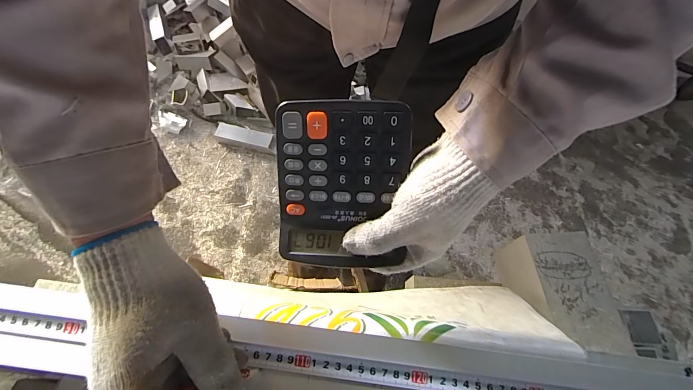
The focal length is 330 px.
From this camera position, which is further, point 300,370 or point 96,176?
point 300,370

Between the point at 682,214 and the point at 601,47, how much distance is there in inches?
49.97

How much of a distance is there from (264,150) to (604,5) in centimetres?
105.5

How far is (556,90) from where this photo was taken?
219 millimetres

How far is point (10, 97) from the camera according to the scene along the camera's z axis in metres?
0.187

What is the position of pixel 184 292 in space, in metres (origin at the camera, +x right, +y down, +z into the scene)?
(-0.108, 0.065, 0.222)

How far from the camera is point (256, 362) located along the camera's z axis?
28.2 cm

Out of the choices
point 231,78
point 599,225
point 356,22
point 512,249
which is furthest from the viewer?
point 231,78

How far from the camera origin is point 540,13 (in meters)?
0.235

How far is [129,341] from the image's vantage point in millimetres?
201

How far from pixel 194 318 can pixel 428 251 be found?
0.626 ft

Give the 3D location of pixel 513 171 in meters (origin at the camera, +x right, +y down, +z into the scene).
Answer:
(0.121, -0.017, 0.240)

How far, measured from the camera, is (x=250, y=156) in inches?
44.83

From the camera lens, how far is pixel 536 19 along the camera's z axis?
0.237 meters

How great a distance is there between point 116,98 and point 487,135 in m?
0.257

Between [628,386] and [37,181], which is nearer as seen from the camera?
[37,181]

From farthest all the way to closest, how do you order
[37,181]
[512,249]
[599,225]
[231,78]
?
[231,78]
[599,225]
[512,249]
[37,181]

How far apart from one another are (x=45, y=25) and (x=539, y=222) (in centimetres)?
120.2

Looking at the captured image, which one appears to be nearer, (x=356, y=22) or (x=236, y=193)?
(x=356, y=22)

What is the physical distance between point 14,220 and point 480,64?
1301mm

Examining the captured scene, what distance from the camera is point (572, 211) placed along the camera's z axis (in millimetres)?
1092

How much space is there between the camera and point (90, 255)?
0.210m

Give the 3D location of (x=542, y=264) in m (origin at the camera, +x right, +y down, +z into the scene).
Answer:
(0.276, 0.098, 0.468)
